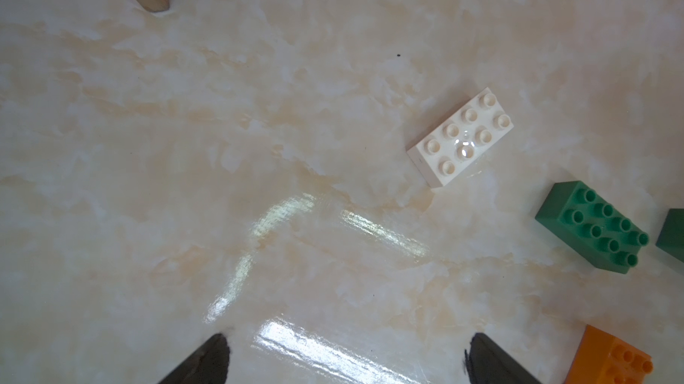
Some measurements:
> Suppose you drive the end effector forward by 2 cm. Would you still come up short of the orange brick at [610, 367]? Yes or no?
yes
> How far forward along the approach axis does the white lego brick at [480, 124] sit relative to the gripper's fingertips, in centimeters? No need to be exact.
Looks like 11 cm.
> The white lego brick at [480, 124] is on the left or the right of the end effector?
Right, judging by the image.
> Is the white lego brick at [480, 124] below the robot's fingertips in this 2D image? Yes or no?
No.
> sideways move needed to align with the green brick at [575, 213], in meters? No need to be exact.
0.15 m to the right, roughly.
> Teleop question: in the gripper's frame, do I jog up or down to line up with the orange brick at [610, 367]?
Go down.
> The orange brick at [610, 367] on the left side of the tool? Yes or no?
no
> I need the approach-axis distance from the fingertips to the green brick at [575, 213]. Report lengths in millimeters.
About 89 mm along the axis.
